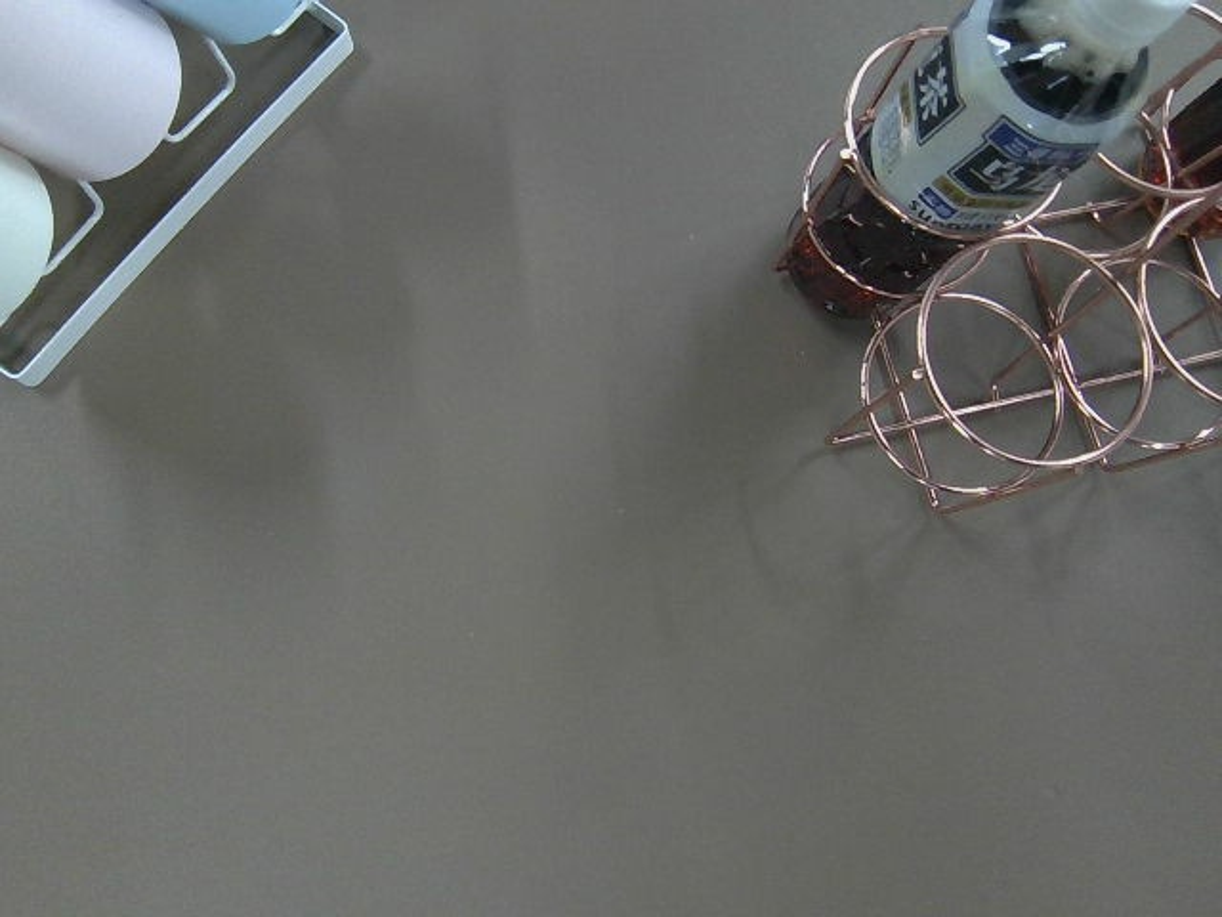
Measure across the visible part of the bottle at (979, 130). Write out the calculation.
Actual span ≈ 6.0 cm
Opposite edges: (917, 68), (1045, 196)
Span in the image = √((1045 - 917)² + (196 - 68)²) = 181 px
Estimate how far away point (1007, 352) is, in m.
0.44
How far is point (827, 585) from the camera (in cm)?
40.8
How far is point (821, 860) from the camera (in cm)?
38.3
